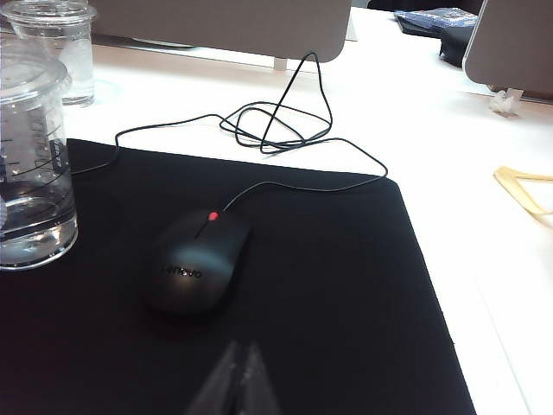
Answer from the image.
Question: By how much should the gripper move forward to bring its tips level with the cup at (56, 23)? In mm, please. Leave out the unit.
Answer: 383

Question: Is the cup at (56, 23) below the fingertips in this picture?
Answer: no

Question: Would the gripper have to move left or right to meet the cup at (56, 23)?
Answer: left

